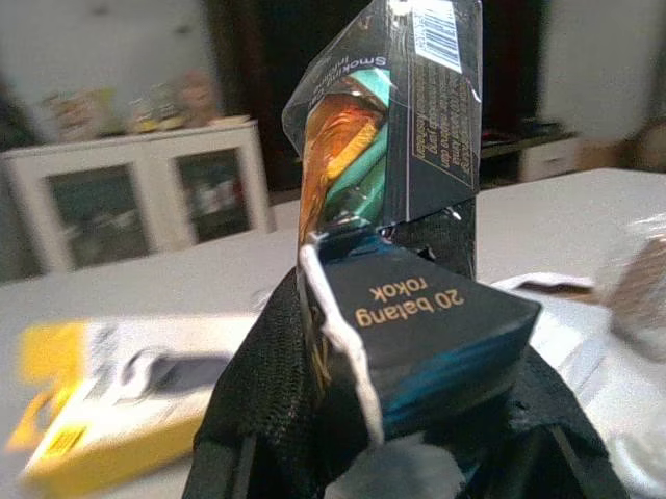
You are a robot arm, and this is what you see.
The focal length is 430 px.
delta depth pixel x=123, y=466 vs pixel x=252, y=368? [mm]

151 mm.

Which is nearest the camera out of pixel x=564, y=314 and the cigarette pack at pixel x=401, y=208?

The cigarette pack at pixel x=401, y=208.

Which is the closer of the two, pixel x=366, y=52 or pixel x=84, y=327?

Pixel x=366, y=52.

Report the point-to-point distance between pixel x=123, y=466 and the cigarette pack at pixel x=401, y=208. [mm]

220 mm.

